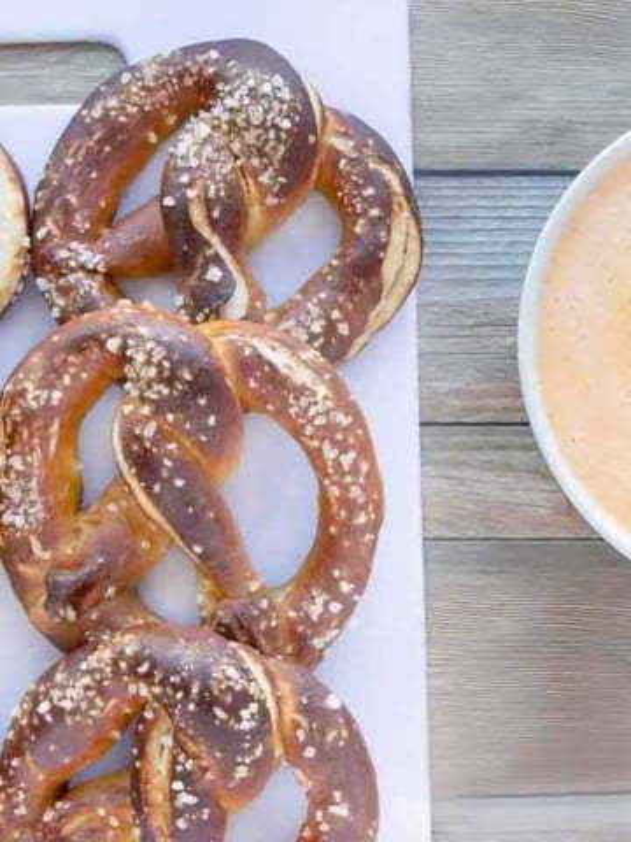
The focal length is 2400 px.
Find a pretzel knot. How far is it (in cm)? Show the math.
Location: (226, 195)
Edges: (48, 164), (419, 234)
Size in pixels = √((419 - 48)² + (234 - 164)²) = 378 px
Actual size ≈ 13.0 cm
Distance = focal length × actual size / size in pixels = 2400 × 13.0 / 378 = 82.5 cm
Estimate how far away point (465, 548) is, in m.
0.856
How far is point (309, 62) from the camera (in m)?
0.852
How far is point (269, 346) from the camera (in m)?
0.803
